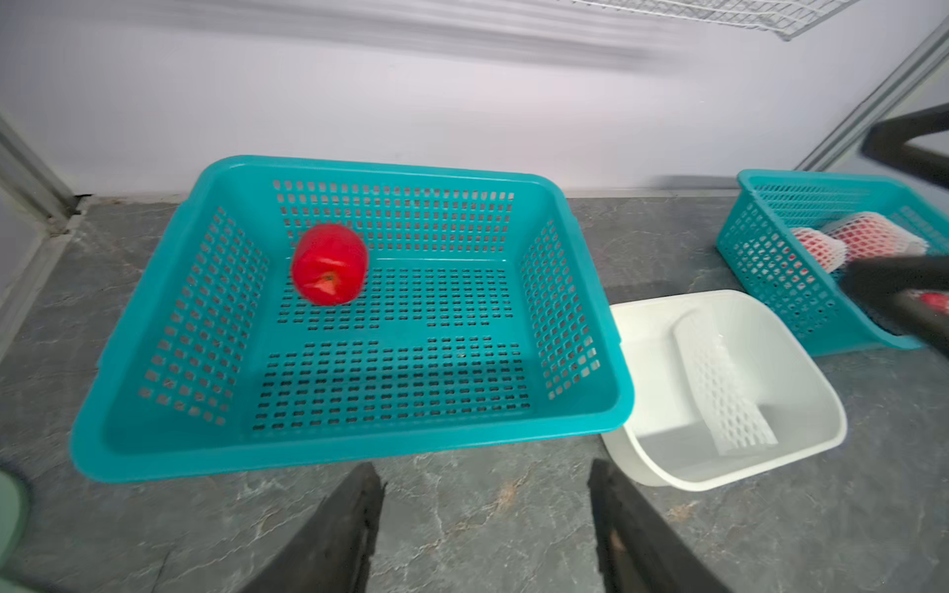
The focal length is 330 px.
the bare red apple left-right relation to gripper:
left
the bare red apple z-depth (millimeters):
314
